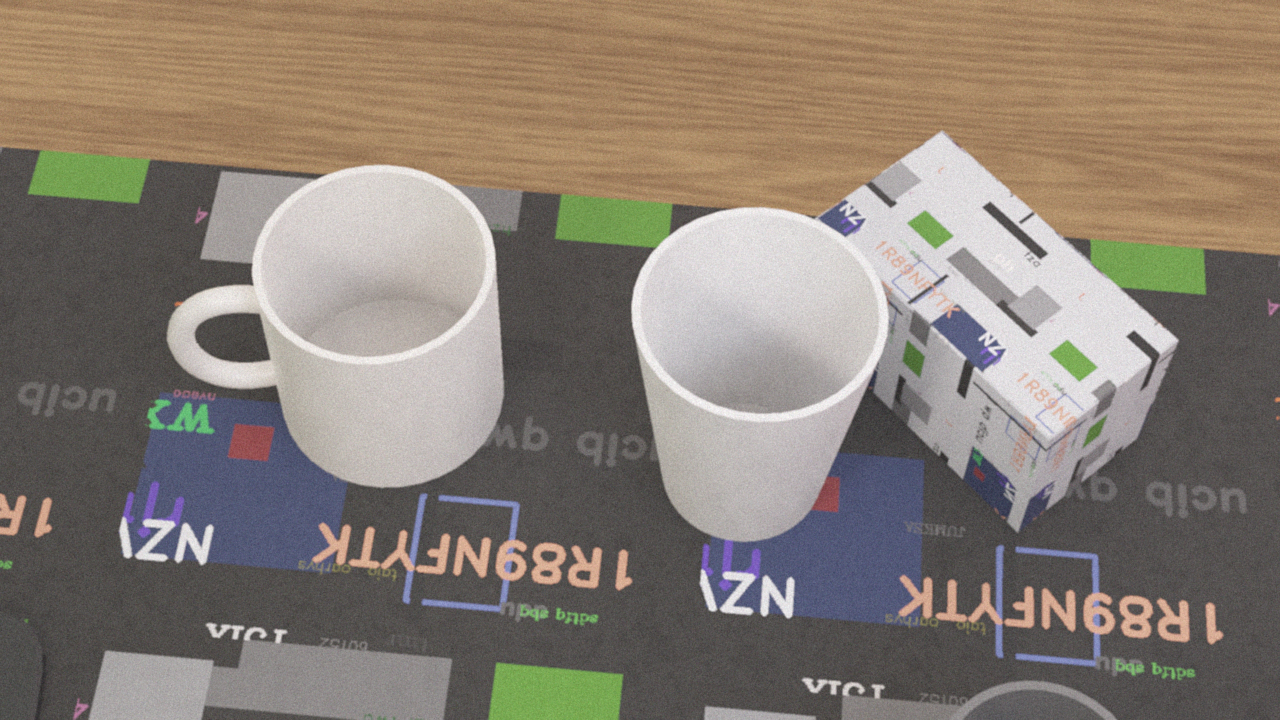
- sensor-to-cup at column 754, row 351 distance: 85.5 cm
- d(the mug at column 369, row 298, the box at column 999, row 332): 25.6 cm
- measured depth of pixel column 1051, row 352: 81.4 cm
- pixel column 689, row 208 observed depth: 93.6 cm
- lens-to-box at column 999, row 332 distance: 81.8 cm
- estimated 3D distance, pixel column 674, row 448 to the cup at column 754, row 351: 7.1 cm
- pixel column 26, row 666 distance to camera: 80.8 cm
